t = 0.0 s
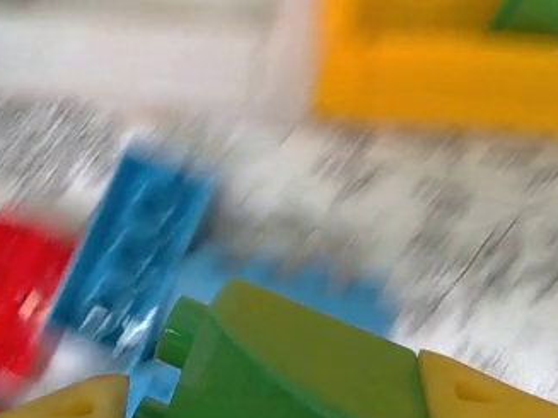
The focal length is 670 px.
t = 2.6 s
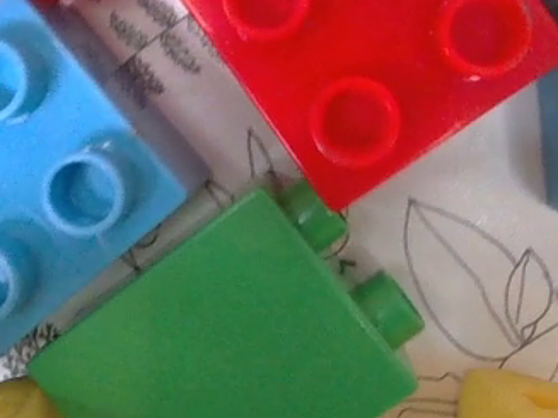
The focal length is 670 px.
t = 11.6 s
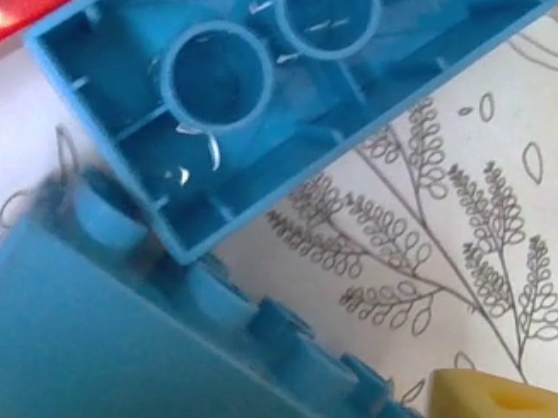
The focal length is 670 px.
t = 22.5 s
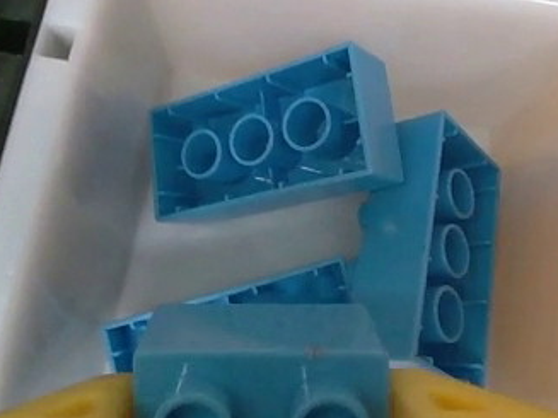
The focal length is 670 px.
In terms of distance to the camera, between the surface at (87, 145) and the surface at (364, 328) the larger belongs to the surface at (87, 145).
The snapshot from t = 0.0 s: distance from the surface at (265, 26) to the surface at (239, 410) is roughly 133 mm
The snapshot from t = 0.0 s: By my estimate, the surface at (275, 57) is 186 mm from the camera.
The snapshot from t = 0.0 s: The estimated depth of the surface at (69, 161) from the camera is 233 mm.
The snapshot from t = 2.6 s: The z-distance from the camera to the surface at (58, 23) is 77 mm.
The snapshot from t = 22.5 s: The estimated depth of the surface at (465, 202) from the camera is 160 mm.
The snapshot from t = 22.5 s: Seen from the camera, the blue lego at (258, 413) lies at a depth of 84 mm.
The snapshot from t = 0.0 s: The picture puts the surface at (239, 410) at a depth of 77 mm.
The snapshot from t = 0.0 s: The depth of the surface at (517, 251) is 220 mm.
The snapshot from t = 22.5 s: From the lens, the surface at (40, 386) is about 140 mm away.
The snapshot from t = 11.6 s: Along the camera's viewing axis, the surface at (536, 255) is 118 mm out.
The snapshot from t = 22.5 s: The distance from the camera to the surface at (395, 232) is 154 mm.
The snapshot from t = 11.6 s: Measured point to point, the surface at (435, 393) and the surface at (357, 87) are 43 mm apart.
